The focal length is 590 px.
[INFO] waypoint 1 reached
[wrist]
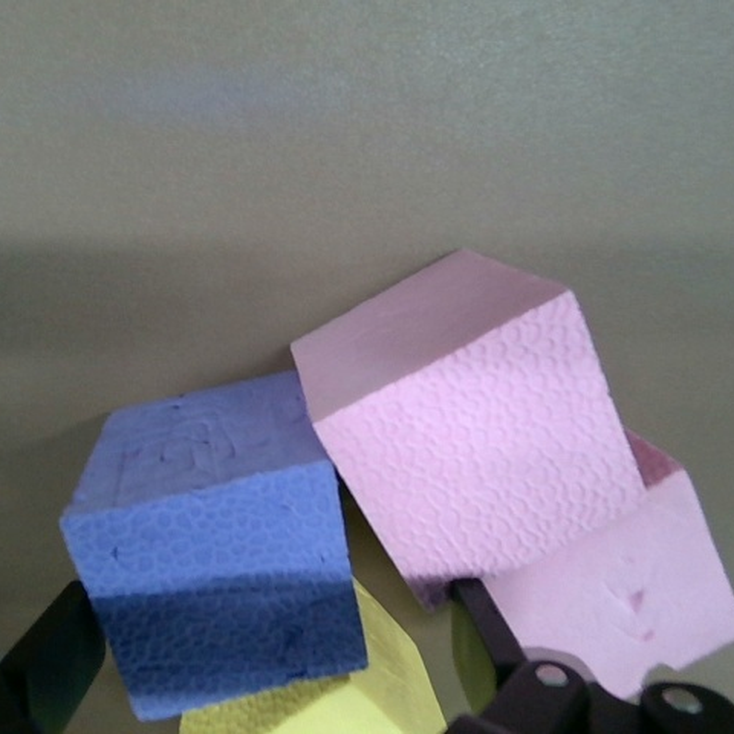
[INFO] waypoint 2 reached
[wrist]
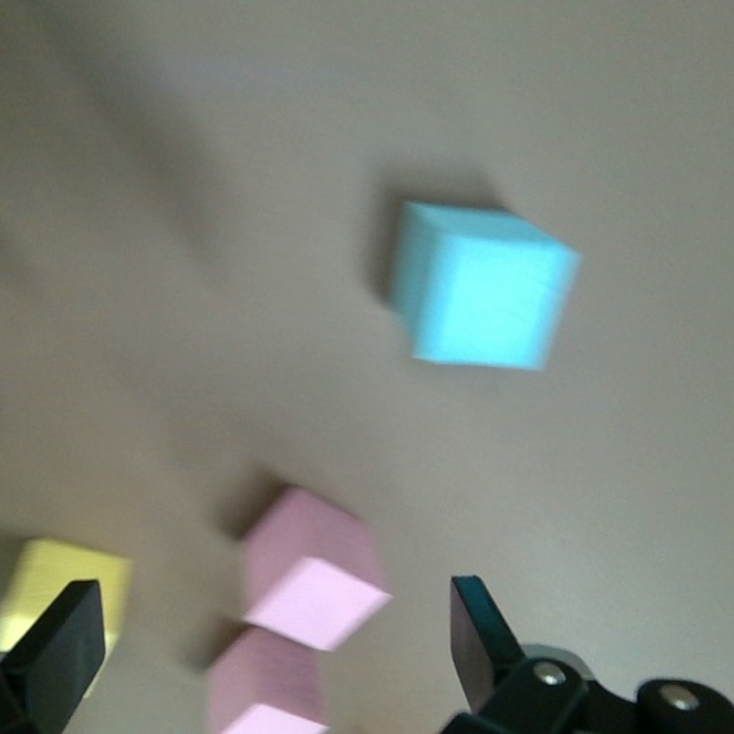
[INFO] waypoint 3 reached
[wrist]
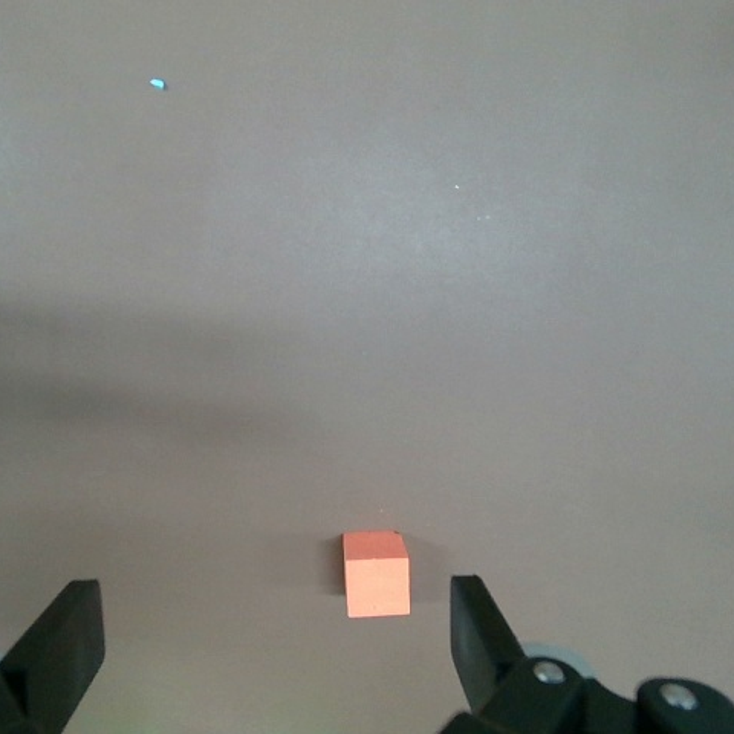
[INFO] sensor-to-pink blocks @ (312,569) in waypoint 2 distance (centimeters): 33.0
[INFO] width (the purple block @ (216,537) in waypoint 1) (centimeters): 5.7
